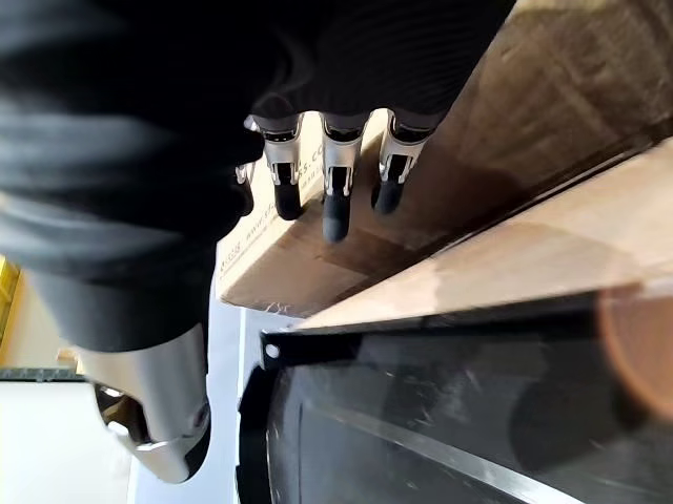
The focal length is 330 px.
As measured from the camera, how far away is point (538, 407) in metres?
0.10

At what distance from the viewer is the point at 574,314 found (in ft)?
0.30

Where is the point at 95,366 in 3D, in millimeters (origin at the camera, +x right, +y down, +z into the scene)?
(-43, 19, 64)

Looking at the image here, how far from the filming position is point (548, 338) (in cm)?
9.9

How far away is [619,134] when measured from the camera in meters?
0.14

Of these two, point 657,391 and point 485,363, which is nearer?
point 657,391

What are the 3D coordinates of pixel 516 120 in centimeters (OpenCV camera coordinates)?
(8.0, -6.0, 13.6)

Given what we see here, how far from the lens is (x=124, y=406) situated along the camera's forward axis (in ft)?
0.23

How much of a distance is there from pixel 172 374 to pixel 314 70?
0.225 ft

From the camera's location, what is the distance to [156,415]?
0.243 ft

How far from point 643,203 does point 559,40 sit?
0.06 m

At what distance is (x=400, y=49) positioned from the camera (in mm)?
65

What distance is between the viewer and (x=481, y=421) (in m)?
0.11

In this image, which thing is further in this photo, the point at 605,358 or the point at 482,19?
the point at 605,358

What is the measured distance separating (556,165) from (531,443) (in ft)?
0.41

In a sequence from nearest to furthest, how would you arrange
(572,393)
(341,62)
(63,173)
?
(63,173), (341,62), (572,393)

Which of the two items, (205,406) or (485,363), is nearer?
(205,406)

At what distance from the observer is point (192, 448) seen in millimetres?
85

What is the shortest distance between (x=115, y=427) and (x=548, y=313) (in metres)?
0.11

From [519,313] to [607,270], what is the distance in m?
0.02

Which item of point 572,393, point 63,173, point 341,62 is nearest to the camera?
point 63,173

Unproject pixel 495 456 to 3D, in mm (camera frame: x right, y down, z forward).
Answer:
(56, 60, 107)

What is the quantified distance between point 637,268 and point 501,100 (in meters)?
0.09
